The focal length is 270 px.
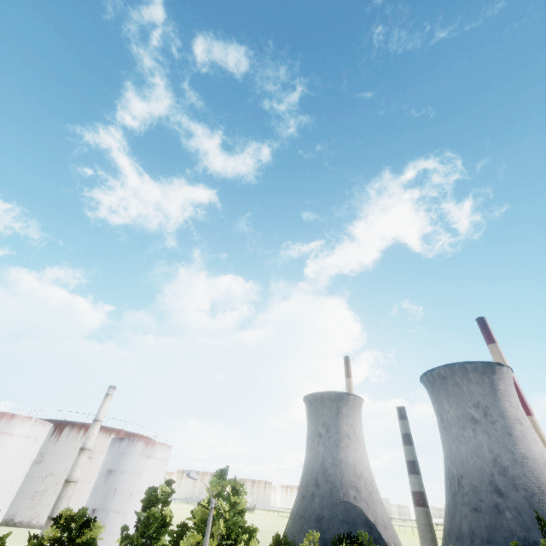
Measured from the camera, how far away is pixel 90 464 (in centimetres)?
7650

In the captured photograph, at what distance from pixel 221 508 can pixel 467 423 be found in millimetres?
76321

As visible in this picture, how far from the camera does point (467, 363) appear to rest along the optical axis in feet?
253

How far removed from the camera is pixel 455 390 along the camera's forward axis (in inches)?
3007

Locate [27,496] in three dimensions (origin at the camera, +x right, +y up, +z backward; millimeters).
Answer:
(-61936, -56550, -68938)

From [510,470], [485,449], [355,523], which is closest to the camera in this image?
[510,470]

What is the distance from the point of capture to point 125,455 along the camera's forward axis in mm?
54719

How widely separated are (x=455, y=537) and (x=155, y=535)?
69.7 meters

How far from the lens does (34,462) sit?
73.5 metres

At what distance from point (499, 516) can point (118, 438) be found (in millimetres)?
81088

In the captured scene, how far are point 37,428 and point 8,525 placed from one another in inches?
1719

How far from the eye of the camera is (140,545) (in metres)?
26.9

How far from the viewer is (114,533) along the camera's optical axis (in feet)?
157

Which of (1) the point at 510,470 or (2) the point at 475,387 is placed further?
(2) the point at 475,387

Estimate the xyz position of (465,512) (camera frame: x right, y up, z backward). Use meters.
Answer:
(43.45, -54.05, -61.66)

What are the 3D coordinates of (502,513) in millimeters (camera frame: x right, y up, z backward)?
(47873, -50005, -56844)

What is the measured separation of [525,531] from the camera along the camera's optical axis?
53188mm

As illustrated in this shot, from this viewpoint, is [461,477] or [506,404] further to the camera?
[506,404]

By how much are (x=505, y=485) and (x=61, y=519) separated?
81.7m

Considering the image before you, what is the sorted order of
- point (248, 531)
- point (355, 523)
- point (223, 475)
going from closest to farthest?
1. point (223, 475)
2. point (248, 531)
3. point (355, 523)

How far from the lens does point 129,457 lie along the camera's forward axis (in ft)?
179

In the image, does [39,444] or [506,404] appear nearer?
[39,444]

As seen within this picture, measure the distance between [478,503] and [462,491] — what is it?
12.9 ft
